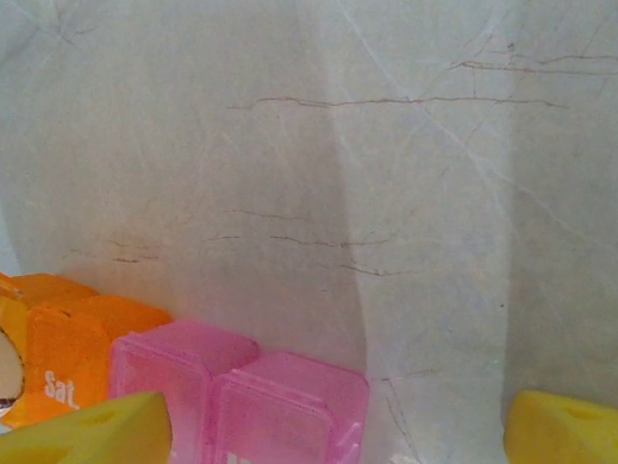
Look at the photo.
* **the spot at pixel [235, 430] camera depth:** 0.092 m
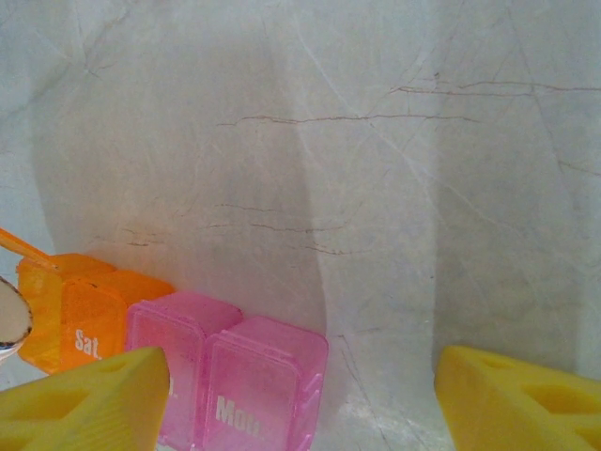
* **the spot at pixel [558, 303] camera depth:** 0.081 m
